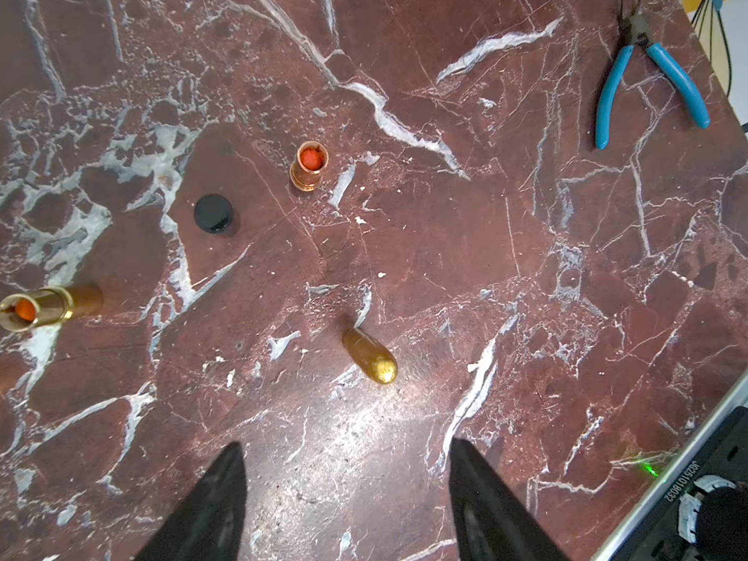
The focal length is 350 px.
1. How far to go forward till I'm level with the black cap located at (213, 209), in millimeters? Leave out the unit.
114
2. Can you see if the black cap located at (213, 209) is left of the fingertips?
yes
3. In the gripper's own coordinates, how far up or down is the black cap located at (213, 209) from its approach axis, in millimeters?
up: 26
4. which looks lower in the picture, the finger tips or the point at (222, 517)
the point at (222, 517)
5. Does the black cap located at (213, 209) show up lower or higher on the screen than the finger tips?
higher
